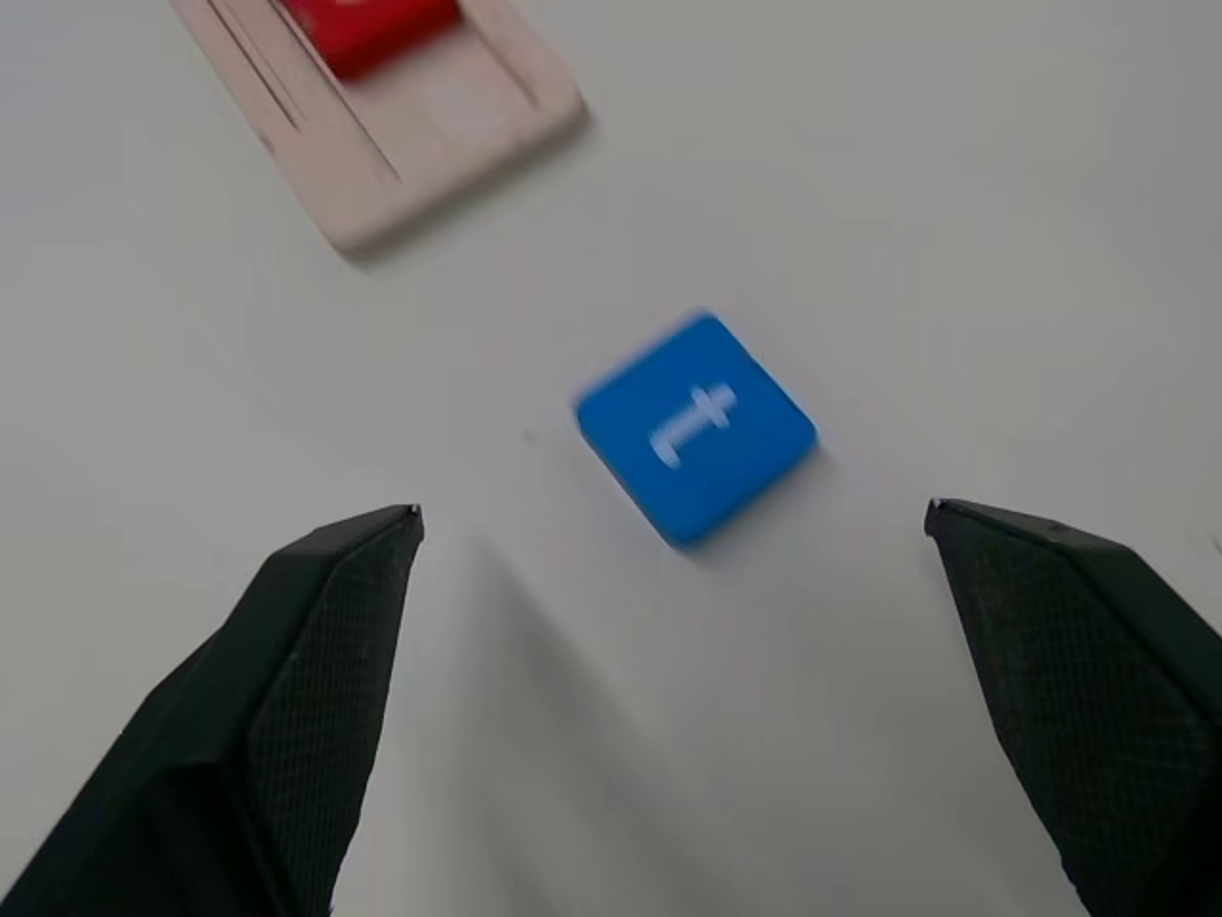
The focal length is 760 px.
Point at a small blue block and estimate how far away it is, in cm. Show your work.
Location: (694, 428)
Edge pixels: (623, 483), (764, 372)
Size in the image = sqrt((764 - 623)^2 + (483 - 372)^2) = 179 px
True size ≈ 3.2 cm
Distance from the camera = focal length * true size / size in the image = 760 * 3.2 / 179 = 13.6 cm
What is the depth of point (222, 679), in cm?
6.1
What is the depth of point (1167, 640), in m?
0.063
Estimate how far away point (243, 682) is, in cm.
6.0
